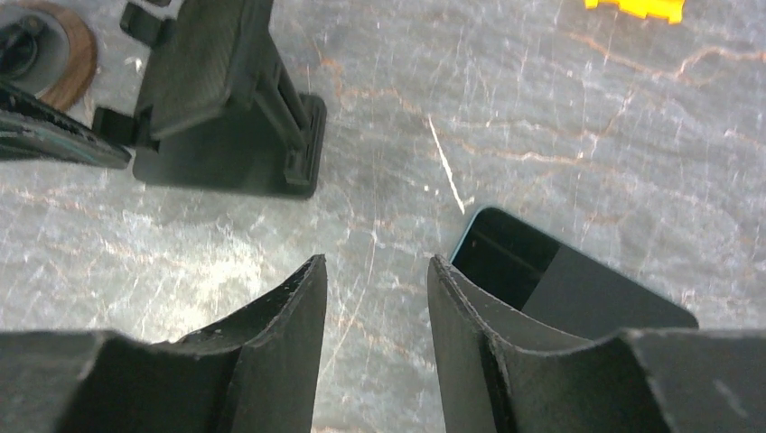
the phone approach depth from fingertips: 39 millimeters
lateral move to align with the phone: Right: 90 millimeters
